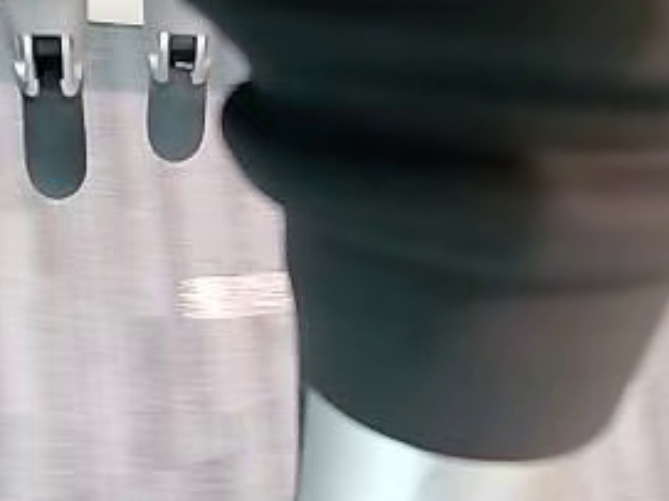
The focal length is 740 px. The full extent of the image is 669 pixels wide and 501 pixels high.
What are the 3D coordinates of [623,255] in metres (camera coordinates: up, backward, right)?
(-0.001, -0.069, 0.023)

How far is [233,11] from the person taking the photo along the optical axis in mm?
64

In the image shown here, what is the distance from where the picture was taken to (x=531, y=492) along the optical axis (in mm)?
86

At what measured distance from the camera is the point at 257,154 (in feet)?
0.234

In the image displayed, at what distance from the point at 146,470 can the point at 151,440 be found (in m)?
0.026

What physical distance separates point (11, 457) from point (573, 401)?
579 millimetres

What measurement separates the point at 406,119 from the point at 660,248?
0.95 inches

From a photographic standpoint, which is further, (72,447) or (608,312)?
(72,447)

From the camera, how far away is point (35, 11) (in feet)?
0.495

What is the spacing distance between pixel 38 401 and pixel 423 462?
0.570m

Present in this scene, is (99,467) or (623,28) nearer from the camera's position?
(623,28)

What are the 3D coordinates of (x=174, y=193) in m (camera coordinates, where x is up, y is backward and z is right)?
(0.056, -0.701, -0.154)

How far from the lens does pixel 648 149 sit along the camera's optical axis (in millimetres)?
68

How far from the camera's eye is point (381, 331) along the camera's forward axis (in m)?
0.075

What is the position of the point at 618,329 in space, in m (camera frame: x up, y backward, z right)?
(-0.007, -0.075, 0.025)

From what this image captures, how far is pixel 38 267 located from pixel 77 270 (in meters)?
0.035

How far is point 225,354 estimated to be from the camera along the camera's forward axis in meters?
0.684

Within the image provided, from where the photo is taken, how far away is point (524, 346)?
73 millimetres

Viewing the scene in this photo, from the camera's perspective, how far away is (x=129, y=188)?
2.226 feet

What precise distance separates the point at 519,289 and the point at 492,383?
1.1cm
